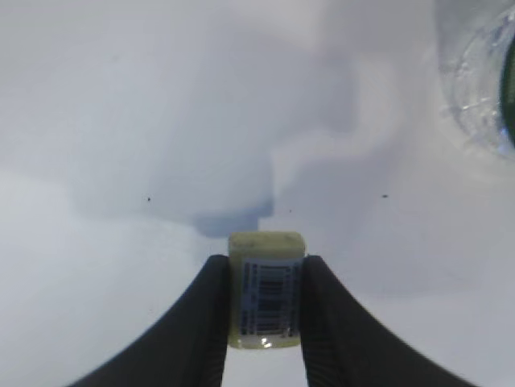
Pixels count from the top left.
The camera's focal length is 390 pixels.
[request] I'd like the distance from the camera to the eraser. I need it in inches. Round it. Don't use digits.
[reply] Four inches.
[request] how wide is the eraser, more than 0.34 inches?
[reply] Yes.
